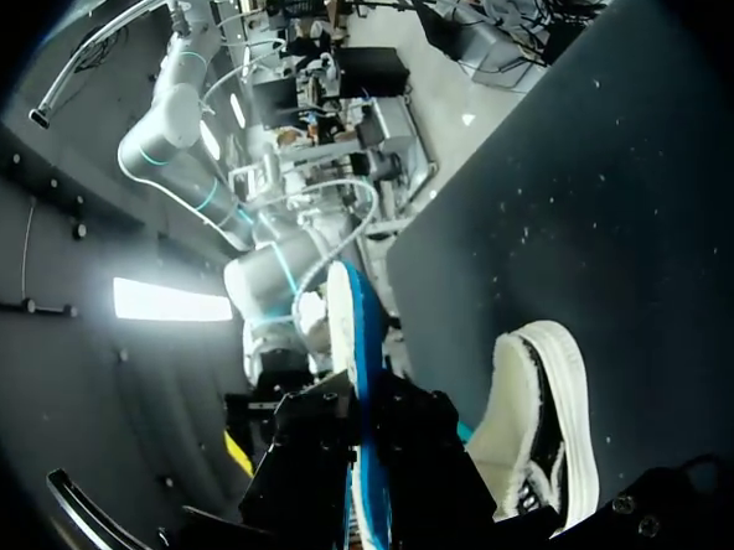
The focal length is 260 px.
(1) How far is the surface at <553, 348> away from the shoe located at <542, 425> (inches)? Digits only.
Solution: 2.4
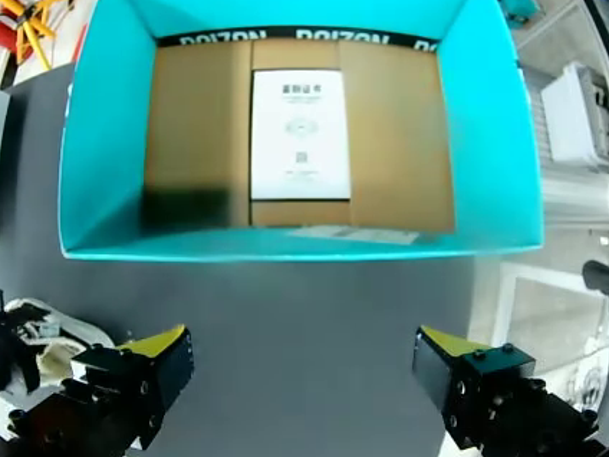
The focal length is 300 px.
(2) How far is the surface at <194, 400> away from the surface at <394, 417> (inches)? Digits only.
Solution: 11.0
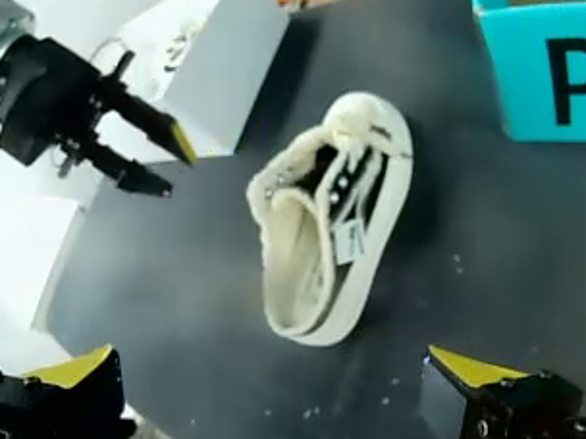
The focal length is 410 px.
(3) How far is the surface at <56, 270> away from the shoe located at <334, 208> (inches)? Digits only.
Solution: 44.2
